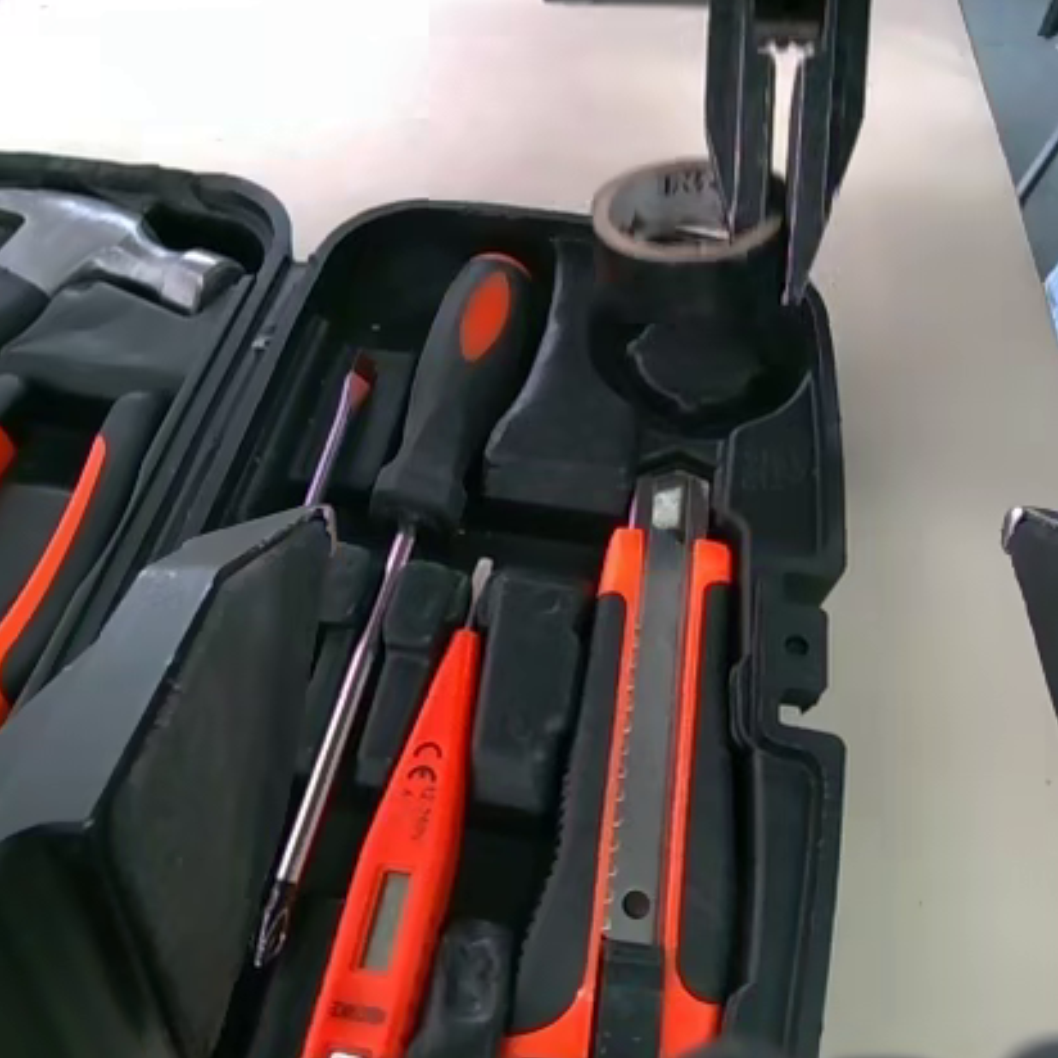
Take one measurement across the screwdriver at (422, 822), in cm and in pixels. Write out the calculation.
True span ≈ 1.6 cm
Endpoints: (379, 809), (460, 833)
Apparent span = √((460 - 379)² + (833 - 809)²) = 84 px
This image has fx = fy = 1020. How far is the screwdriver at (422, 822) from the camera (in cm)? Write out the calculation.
Depth = focal length × true span / apparent span = 1020 × 1.6 / 84 = 19.4 cm
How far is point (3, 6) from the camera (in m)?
0.401
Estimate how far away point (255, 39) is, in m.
0.390
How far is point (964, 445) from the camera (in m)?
0.277
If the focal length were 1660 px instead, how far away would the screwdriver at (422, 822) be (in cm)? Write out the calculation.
Depth = focal length × true span / apparent span = 1660 × 1.6 / 84 = 31.6 cm
